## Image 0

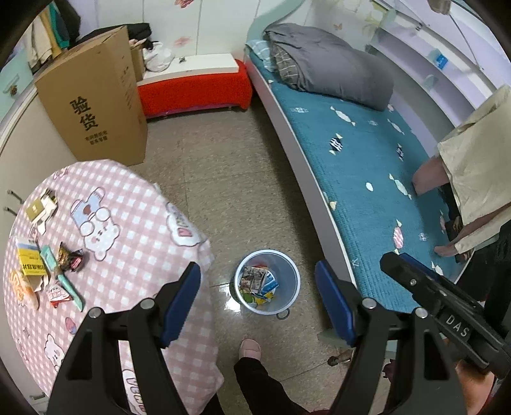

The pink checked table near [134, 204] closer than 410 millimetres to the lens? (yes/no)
Yes.
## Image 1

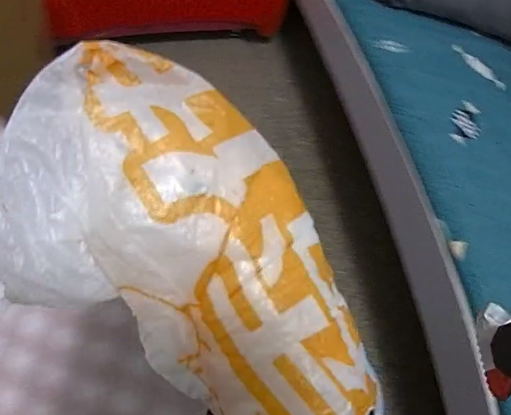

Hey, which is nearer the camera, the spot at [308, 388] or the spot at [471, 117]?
spot at [308, 388]
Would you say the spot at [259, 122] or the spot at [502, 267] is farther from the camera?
spot at [259, 122]
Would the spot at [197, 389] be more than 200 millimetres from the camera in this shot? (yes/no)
No.
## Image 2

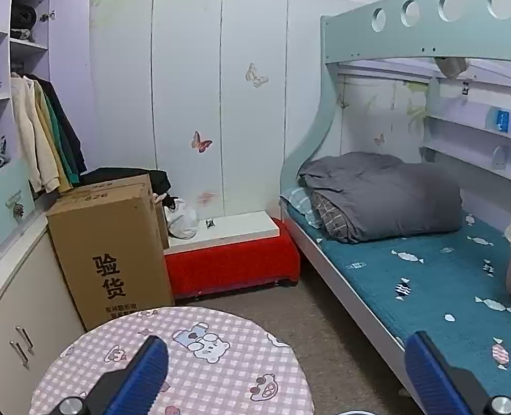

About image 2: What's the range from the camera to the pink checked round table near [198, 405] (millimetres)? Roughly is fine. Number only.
494
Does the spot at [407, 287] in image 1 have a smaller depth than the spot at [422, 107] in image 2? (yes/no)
Yes.
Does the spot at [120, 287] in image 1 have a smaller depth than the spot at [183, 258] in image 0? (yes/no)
Yes.
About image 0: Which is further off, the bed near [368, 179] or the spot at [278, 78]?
spot at [278, 78]
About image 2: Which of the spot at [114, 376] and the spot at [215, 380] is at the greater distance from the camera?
spot at [215, 380]
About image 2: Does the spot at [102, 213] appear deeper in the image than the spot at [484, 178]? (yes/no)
No.
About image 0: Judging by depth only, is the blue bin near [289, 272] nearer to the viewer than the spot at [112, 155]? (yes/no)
Yes.
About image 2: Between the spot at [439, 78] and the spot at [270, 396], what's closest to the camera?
spot at [270, 396]
